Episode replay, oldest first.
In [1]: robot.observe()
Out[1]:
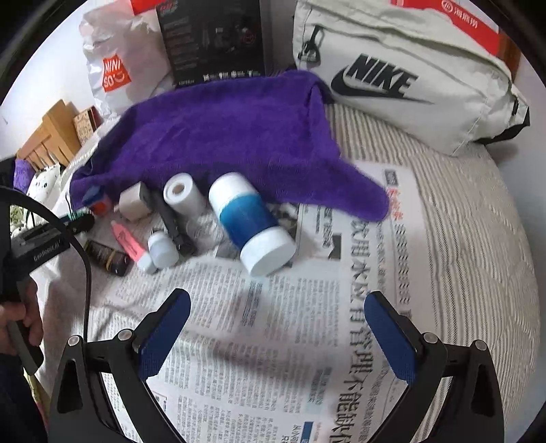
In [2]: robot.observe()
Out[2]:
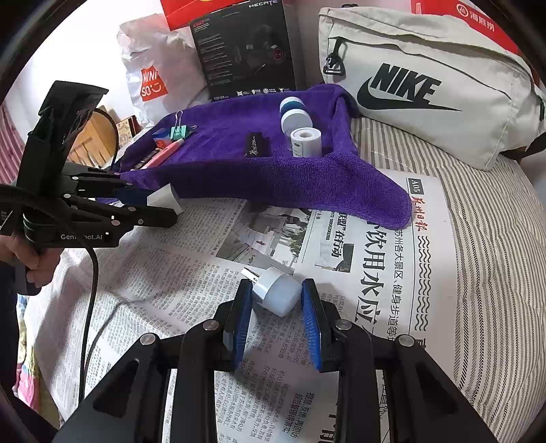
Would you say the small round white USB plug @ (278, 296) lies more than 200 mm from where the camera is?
no
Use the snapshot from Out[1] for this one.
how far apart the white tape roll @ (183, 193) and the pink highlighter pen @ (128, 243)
approximately 73 mm
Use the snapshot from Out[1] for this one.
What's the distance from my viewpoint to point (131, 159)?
approximately 231 mm
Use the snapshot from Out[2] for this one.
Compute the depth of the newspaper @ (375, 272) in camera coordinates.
approximately 123 mm
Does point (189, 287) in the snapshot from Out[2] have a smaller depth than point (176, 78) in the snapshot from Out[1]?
yes
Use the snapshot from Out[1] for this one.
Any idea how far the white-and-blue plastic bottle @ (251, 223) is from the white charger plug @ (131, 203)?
approximately 127 mm
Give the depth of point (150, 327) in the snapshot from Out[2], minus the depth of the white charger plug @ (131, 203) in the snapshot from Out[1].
-49 mm
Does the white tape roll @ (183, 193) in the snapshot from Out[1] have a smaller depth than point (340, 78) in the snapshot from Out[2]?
yes
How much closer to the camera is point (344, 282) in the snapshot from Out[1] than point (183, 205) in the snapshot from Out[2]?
57 mm
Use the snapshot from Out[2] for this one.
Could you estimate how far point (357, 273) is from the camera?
approximately 126 mm
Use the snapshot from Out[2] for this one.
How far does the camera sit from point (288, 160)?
approximately 149 mm
